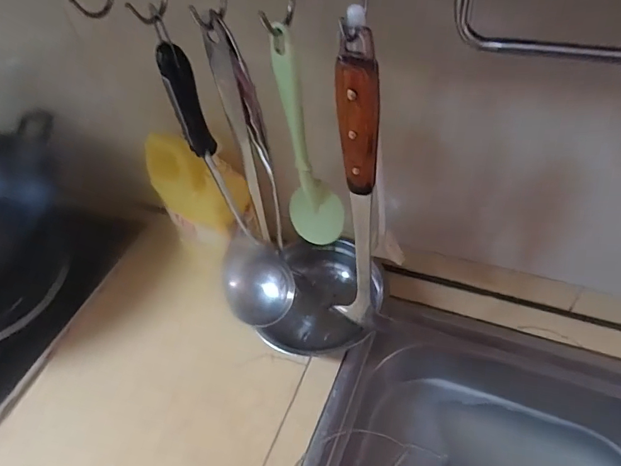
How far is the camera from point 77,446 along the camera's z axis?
1.773 ft

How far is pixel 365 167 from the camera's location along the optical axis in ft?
1.022

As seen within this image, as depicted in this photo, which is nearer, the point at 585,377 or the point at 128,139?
the point at 585,377

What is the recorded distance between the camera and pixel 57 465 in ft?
1.731

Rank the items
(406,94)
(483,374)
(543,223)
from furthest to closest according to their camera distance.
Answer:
(483,374)
(543,223)
(406,94)

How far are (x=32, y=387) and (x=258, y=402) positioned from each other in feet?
1.004

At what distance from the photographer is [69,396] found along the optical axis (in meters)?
0.583

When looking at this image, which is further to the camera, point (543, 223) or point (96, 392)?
point (96, 392)

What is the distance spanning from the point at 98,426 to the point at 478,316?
503mm

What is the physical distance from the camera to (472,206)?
0.502 m

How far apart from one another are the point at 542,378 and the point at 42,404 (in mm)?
649

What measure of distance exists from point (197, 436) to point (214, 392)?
55 millimetres

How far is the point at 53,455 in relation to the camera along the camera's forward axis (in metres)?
0.535

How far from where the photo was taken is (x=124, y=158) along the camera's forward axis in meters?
0.745

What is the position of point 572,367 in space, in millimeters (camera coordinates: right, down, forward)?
(326, 168, 556)

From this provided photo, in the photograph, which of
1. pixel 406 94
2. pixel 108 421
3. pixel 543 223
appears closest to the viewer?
pixel 406 94

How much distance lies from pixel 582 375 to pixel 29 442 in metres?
0.684

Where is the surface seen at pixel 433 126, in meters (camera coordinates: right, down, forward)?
(0.125, -0.108, 0.454)

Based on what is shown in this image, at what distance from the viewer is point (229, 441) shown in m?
0.524

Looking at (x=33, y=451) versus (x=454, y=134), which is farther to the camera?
(x=33, y=451)

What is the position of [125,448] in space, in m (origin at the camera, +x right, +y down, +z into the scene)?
(-0.221, 0.258, 0.534)

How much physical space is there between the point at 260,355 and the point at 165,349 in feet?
0.462

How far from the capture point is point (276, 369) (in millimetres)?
570
